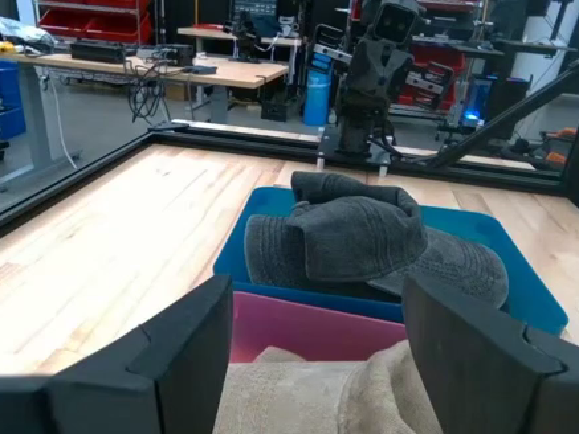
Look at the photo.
the point at (182, 99) compared to the point at (187, 408), nearer: the point at (187, 408)
the point at (195, 167) camera distance: 0.756 metres
distance from camera to the point at (469, 364): 0.076 metres
